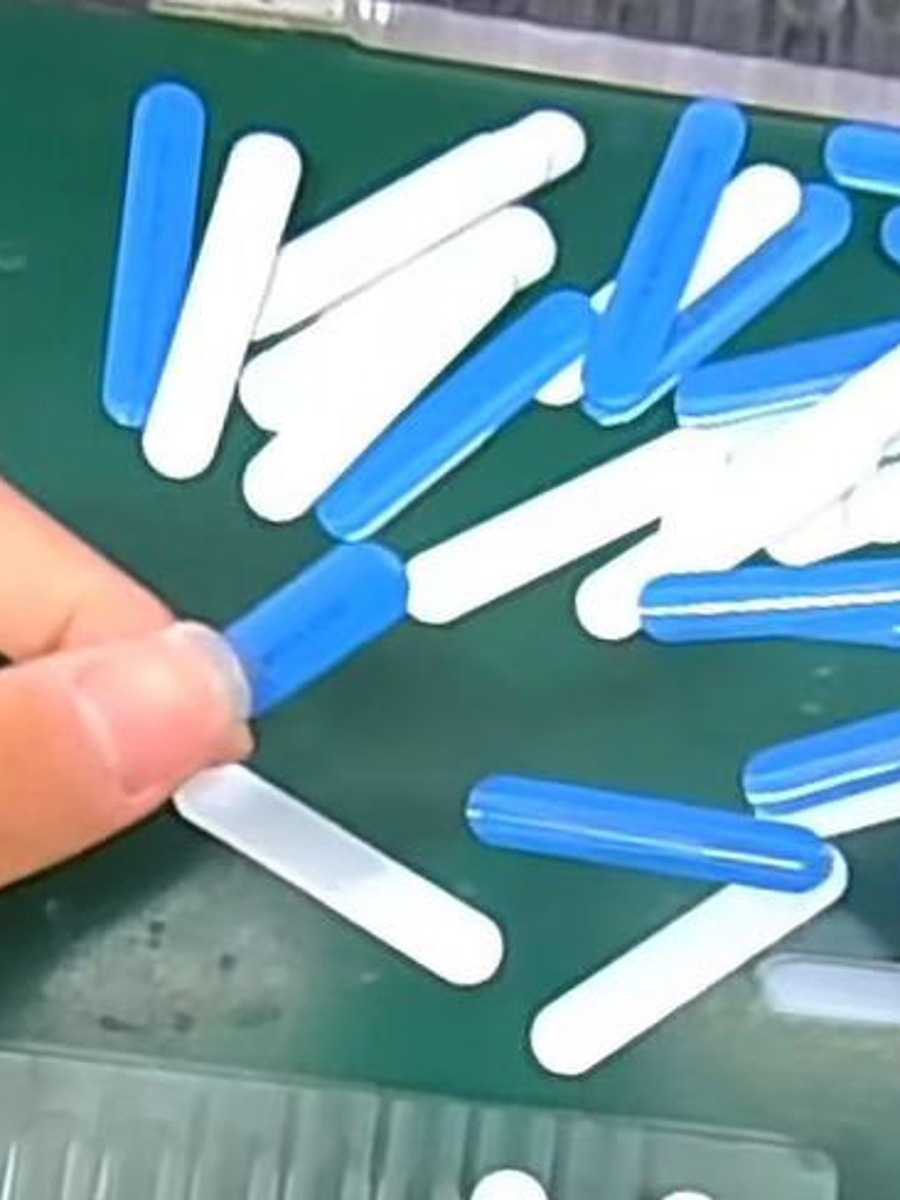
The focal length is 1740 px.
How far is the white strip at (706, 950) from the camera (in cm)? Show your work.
Edge pixels: (535, 1061), (841, 855)
Actual size ≈ 5.1 cm
Size in the image = √((841 - 535)² + (1061 - 855)²) = 369 px
Depth = focal length · actual size / size in the image = 1740 · 5.1 / 369 = 24.0 cm
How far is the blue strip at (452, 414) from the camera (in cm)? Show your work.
Edge pixels: (324, 532), (591, 302)
Actual size ≈ 5.0 cm
Size in the image = √((591 - 324)² + (532 - 302)²) = 352 px
Depth = focal length · actual size / size in the image = 1740 · 5.0 / 352 = 24.7 cm
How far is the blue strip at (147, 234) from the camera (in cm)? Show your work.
Edge pixels: (173, 83), (131, 432)
Actual size ≈ 5.1 cm
Size in the image = √((173 - 131)² + (432 - 83)²) = 352 px
Depth = focal length · actual size / size in the image = 1740 · 5.1 / 352 = 25.2 cm
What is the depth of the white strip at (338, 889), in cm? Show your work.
Edge pixels: (189, 779), (497, 970)
Actual size ≈ 5.0 cm
Size in the image = √((497 - 189)² + (970 - 779)²) = 362 px
Depth = focal length · actual size / size in the image = 1740 · 5.0 / 362 = 24.0 cm
